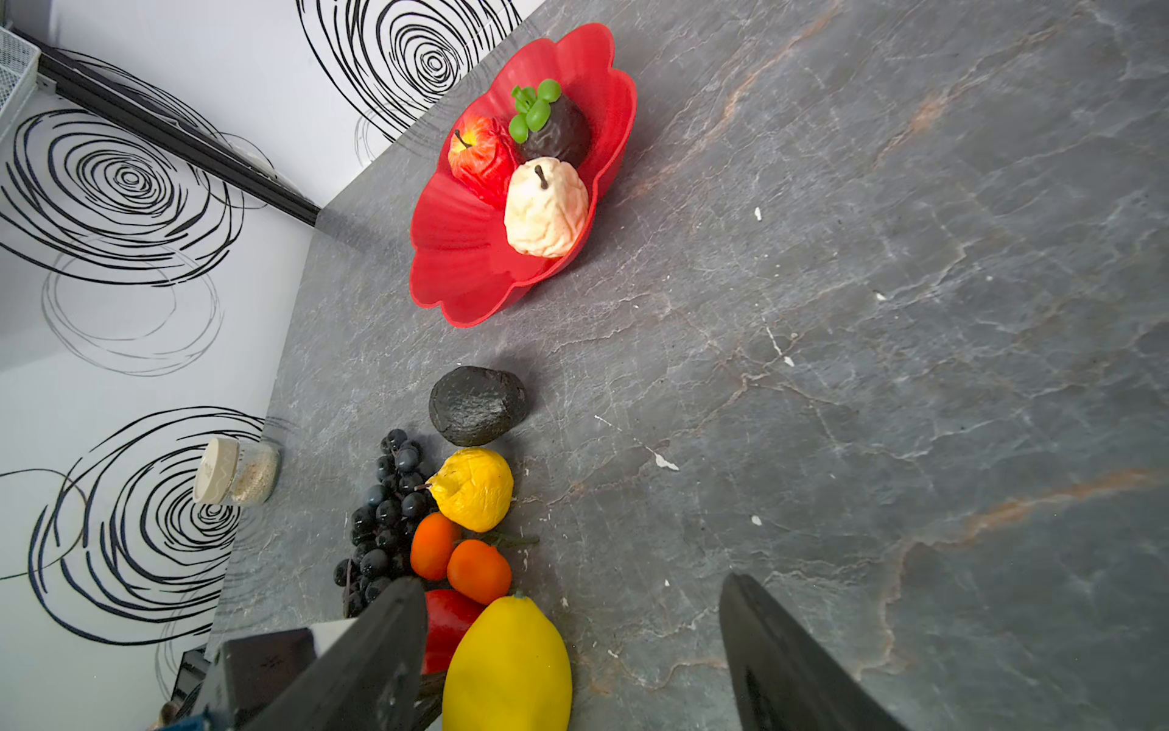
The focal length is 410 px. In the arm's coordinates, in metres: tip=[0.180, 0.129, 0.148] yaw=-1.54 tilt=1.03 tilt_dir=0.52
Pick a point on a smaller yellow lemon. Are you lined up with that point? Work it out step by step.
Smaller yellow lemon: pixel (472, 483)
Going straight down, the gripper lands at: (747, 566)
Error right in the image ≈ -0.159 m
Error up in the image ≈ 0.046 m
Image right, in the arm's axes = (cos(yaw), sin(yaw)) = (cos(-1.54), sin(-1.54)) = (0.031, -1.000)
Image up, in the arm's axes = (-sin(yaw), cos(yaw)) = (1.000, 0.031)
Move = error right × image right + error up × image up = -0.159 × (0.031, -1.000) + 0.046 × (1.000, 0.031) = (0.041, 0.160) m
Target = tip + move = (0.180, 0.129) + (0.041, 0.160) = (0.221, 0.289) m
Distance to move = √(0.041² + 0.160²) = 0.165 m
Lined up (within 0.02 m)? 0.165 ≥ 0.02, so no
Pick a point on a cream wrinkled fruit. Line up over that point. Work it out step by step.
Cream wrinkled fruit: pixel (545, 211)
Going straight down, the gripper lands at: (747, 566)
Error right in the image ≈ -0.075 m
Error up in the image ≈ 0.198 m
Image right, in the arm's axes = (cos(yaw), sin(yaw)) = (cos(-1.54), sin(-1.54)) = (0.031, -1.000)
Image up, in the arm's axes = (-sin(yaw), cos(yaw)) = (1.000, 0.031)
Move = error right × image right + error up × image up = -0.075 × (0.031, -1.000) + 0.198 × (1.000, 0.031) = (0.196, 0.081) m
Target = tip + move = (0.180, 0.129) + (0.196, 0.081) = (0.376, 0.210) m
Distance to move = √(0.196² + 0.081²) = 0.212 m
Already lined up (within 0.02 m)? 0.212 ≥ 0.02, so no
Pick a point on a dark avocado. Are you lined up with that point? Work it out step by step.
Dark avocado: pixel (477, 397)
Going straight down, the gripper lands at: (747, 566)
Error right in the image ≈ -0.150 m
Error up in the image ≈ 0.099 m
Image right, in the arm's axes = (cos(yaw), sin(yaw)) = (cos(-1.54), sin(-1.54)) = (0.031, -1.000)
Image up, in the arm's axes = (-sin(yaw), cos(yaw)) = (1.000, 0.031)
Move = error right × image right + error up × image up = -0.150 × (0.031, -1.000) + 0.099 × (1.000, 0.031) = (0.094, 0.153) m
Target = tip + move = (0.180, 0.129) + (0.094, 0.153) = (0.274, 0.282) m
Distance to move = √(0.094² + 0.153²) = 0.180 m
Lined up (within 0.02 m)? 0.180 ≥ 0.02, so no
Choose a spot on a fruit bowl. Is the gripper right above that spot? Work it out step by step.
Fruit bowl: pixel (472, 275)
Going straight down, the gripper lands at: (747, 566)
Error right in the image ≈ -0.211 m
Error up in the image ≈ 0.235 m
Image right, in the arm's axes = (cos(yaw), sin(yaw)) = (cos(-1.54), sin(-1.54)) = (0.031, -1.000)
Image up, in the arm's axes = (-sin(yaw), cos(yaw)) = (1.000, 0.031)
Move = error right × image right + error up × image up = -0.211 × (0.031, -1.000) + 0.235 × (1.000, 0.031) = (0.228, 0.218) m
Target = tip + move = (0.180, 0.129) + (0.228, 0.218) = (0.408, 0.347) m
Distance to move = √(0.228² + 0.218²) = 0.315 m
Lined up (within 0.02 m)? 0.315 ≥ 0.02, so no
